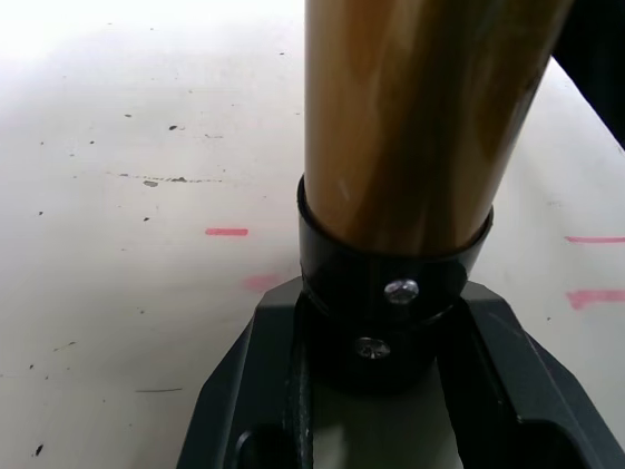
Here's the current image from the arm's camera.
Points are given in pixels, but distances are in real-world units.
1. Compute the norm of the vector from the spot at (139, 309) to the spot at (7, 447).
0.035 m
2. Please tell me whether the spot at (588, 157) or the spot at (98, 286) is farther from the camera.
the spot at (588, 157)
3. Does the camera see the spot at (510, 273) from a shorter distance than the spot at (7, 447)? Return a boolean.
false
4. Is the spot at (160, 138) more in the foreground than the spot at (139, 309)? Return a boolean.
false
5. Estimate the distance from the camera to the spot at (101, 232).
0.118 m
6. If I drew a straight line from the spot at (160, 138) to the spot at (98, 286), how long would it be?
0.060 m
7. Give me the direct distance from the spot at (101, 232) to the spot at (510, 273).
0.109 m
